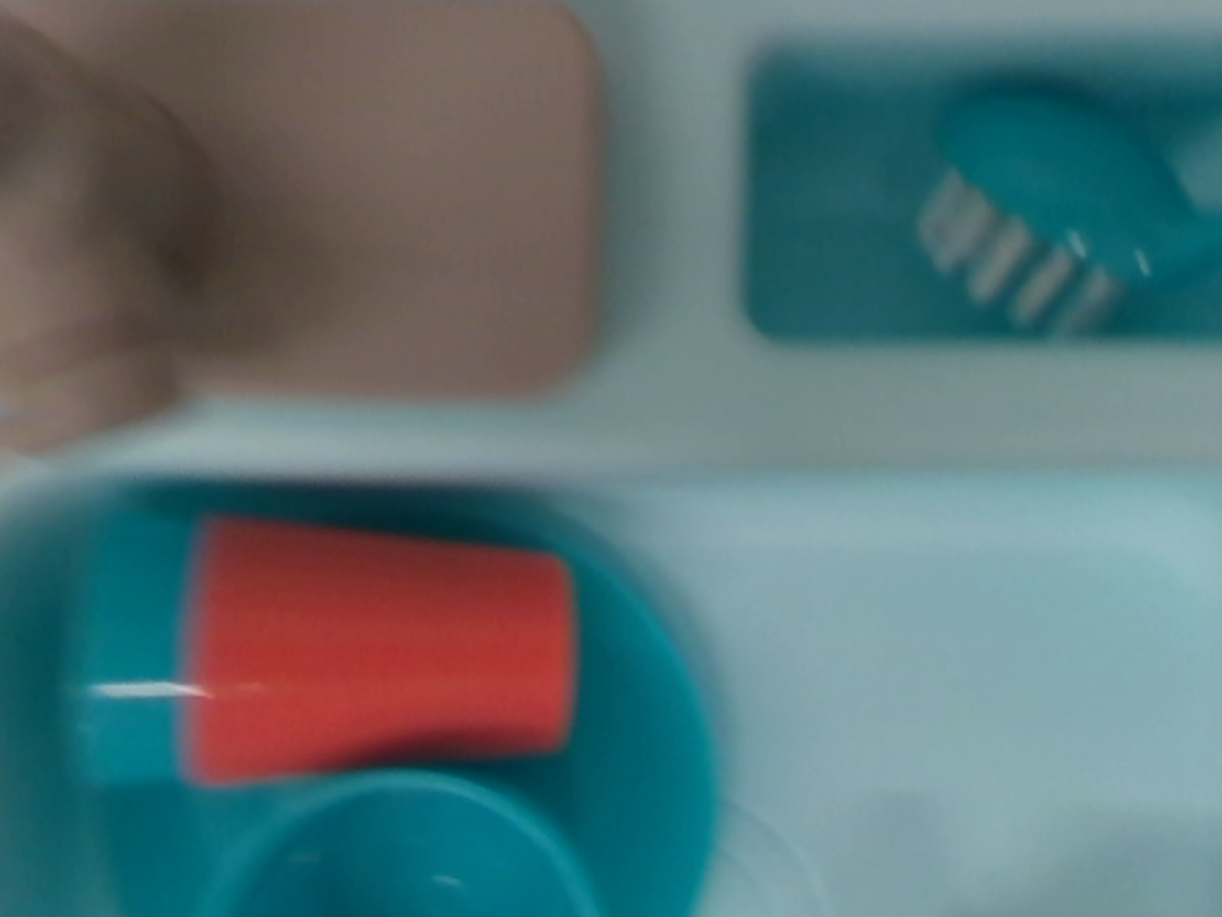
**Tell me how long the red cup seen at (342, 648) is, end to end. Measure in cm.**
Approximately 5.5cm.

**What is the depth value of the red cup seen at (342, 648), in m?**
Approximately 0.236m.

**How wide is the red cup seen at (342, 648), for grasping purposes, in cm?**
Approximately 3.3cm.

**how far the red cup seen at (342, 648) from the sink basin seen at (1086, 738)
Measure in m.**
Approximately 0.125m.

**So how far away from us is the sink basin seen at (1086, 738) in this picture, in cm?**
Approximately 27.8cm.

